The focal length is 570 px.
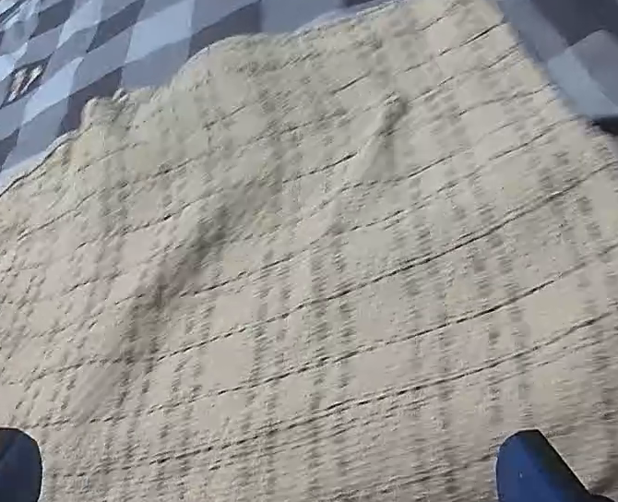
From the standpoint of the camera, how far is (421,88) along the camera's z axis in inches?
13.40

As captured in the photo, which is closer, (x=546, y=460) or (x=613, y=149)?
(x=546, y=460)

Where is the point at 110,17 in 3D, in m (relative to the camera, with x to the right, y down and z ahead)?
(-0.224, -0.272, 0.598)

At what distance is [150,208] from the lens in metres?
0.374

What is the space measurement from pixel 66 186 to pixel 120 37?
0.221 m

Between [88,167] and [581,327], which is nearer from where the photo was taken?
[581,327]

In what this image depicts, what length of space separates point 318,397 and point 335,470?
0.036 metres

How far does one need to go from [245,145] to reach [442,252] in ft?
0.519

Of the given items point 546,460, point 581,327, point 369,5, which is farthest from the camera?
point 369,5

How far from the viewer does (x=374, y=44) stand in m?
0.376

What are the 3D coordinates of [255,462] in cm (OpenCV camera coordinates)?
(-2.4, 9.6, 24.8)

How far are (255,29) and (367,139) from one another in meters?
0.193

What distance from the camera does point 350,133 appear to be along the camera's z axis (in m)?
0.343

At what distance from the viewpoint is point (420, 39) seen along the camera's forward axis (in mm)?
360

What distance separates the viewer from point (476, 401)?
0.729 feet

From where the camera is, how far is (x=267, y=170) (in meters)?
0.351

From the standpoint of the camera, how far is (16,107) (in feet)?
1.896

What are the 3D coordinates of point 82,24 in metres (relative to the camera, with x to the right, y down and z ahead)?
(-0.270, -0.280, 0.624)

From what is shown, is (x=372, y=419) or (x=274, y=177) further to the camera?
(x=274, y=177)

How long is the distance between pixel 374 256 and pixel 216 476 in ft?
0.434

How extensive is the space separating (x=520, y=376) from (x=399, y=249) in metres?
0.093

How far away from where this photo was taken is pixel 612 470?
189 mm

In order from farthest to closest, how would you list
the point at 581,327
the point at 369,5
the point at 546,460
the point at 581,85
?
1. the point at 369,5
2. the point at 581,85
3. the point at 581,327
4. the point at 546,460
